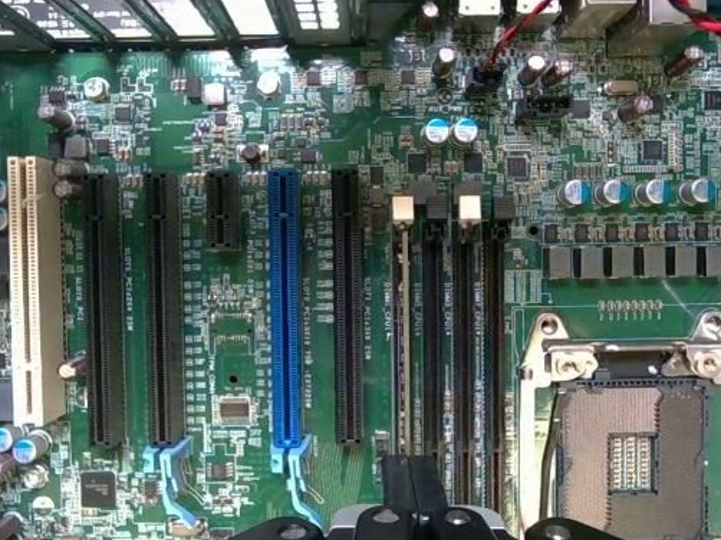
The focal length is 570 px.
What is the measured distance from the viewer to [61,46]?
187 mm

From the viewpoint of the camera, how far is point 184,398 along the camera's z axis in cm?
19.4

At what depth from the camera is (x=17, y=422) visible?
18.0cm

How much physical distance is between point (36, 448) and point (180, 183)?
0.331ft

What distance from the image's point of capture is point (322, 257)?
7.56 inches

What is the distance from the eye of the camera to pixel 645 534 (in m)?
0.191

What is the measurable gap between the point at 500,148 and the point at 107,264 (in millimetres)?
138

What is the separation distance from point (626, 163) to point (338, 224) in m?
0.100

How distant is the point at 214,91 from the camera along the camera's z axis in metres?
0.191

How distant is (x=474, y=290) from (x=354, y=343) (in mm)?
44

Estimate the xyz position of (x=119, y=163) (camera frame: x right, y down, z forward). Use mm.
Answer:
(-82, -36, 192)

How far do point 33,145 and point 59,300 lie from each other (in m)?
0.054

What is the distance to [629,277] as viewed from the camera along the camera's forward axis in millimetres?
190

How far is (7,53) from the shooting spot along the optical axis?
0.623ft

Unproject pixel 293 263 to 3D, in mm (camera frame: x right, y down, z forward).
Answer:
(-22, -2, 186)

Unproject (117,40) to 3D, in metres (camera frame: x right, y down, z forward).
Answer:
(-0.080, -0.076, 0.185)

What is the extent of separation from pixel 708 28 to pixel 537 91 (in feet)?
0.315

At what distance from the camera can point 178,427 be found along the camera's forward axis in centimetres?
19.2
